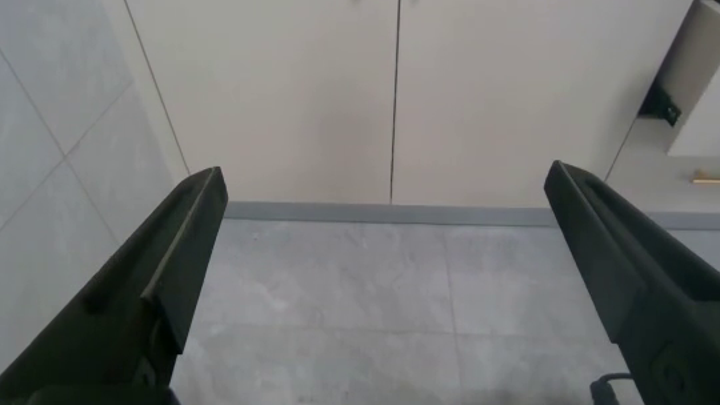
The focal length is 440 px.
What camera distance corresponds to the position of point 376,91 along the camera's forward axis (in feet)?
2.403

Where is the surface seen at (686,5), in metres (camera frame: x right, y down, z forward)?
(0.461, -0.279, 0.609)

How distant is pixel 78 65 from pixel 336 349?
632mm

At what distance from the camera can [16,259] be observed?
513mm

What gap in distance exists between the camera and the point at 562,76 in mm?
693

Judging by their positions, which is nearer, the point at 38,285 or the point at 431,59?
the point at 38,285

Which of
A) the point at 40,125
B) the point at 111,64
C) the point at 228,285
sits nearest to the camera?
the point at 40,125

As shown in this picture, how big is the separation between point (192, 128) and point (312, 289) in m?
0.408

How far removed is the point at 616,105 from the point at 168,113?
0.788m

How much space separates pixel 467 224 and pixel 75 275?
0.800m

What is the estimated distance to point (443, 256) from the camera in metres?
0.984

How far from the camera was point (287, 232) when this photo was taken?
1.049 metres

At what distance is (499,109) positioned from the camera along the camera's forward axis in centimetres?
74.5

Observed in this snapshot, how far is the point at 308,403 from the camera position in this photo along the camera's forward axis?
75.1 centimetres

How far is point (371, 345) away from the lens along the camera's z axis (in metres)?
0.828

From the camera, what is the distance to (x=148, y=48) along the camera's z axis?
0.698m

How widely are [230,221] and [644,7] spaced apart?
0.925 meters

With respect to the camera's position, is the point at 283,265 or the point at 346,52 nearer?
the point at 346,52

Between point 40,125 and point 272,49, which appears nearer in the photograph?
point 40,125

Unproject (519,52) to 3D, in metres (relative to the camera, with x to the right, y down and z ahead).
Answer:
(0.245, -0.233, 0.669)

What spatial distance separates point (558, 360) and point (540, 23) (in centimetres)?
58.7

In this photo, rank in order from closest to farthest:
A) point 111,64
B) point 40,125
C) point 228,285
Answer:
1. point 40,125
2. point 111,64
3. point 228,285

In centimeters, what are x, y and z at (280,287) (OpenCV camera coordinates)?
(-17.4, 18.2, 93.1)
